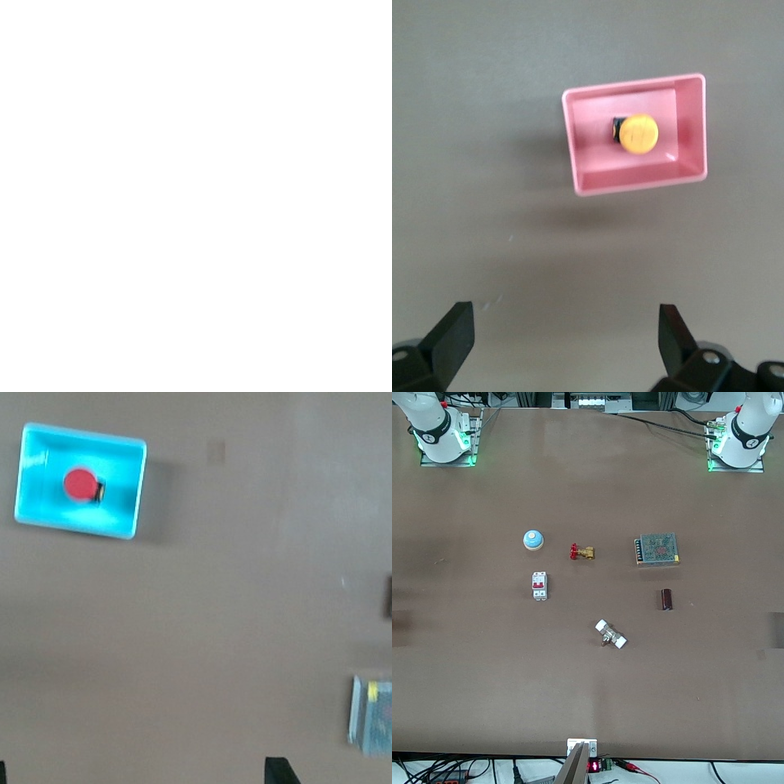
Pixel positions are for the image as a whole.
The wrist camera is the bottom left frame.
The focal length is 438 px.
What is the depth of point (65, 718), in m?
0.622
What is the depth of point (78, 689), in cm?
61.6
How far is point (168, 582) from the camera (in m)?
0.592
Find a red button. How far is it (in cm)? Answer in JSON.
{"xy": [80, 483], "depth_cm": 49.7}
